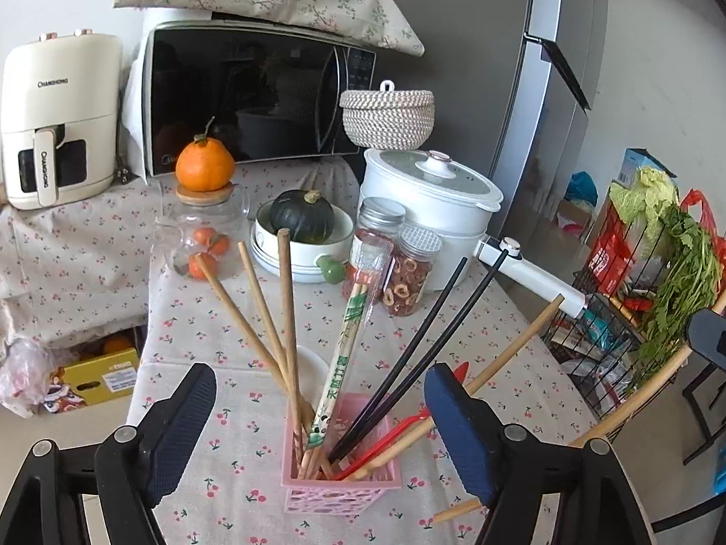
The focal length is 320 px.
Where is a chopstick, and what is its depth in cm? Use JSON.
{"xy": [353, 436], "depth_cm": 22.2}
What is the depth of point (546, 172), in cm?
72.8
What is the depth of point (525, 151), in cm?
54.5
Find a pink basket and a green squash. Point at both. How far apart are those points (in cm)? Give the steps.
Pink basket: pixel (338, 497), depth ~ 19.7 cm
Green squash: pixel (304, 213), depth ~ 45.7 cm
Difference in the image plane ~ 25.9 cm
Depth difference = 45.7 - 19.7 = 26.0 cm
Total distance = sqrt(difference in the image plane**2 + depth difference**2) = sqrt(25.9**2 + 26.0**2) = 36.7 cm
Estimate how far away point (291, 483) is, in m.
0.167
